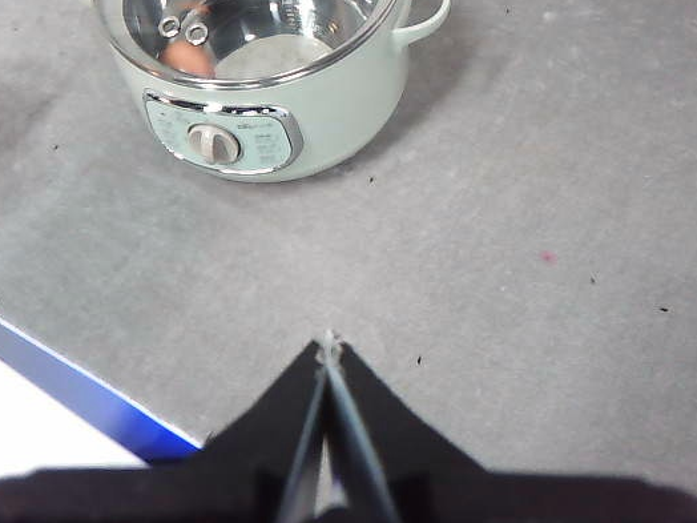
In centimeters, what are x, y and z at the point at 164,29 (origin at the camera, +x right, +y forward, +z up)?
(-15.5, 49.5, 19.5)

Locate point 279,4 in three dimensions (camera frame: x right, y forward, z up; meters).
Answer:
(-0.062, 0.535, 0.233)

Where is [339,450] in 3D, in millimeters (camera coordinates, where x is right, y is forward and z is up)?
(-2, 108, -34)

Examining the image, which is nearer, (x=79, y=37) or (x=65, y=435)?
(x=65, y=435)

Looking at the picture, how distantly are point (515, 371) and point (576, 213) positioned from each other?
0.144 metres

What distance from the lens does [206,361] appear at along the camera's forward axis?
45.7 centimetres

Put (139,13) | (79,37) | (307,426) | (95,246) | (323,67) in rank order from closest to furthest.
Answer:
(307,426) < (323,67) < (139,13) < (95,246) < (79,37)

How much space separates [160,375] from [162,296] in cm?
6.5

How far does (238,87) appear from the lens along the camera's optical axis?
1.311 feet

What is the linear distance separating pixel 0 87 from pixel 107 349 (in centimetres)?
31.5

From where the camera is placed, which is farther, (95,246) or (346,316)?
(95,246)

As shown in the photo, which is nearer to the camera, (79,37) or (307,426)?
(307,426)

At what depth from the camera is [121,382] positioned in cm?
45.2

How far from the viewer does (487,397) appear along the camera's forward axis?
1.424ft

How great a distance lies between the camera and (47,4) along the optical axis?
2.078 ft

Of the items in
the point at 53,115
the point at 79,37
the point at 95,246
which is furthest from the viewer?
the point at 79,37

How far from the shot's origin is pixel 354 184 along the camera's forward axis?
0.517 meters

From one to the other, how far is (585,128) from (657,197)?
8.4 cm

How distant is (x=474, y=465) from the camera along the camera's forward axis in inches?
3.35

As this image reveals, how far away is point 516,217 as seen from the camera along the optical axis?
0.494 m

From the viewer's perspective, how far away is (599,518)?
5.5 centimetres

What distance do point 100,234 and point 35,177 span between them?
9.4cm

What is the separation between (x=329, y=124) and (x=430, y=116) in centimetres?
13.1
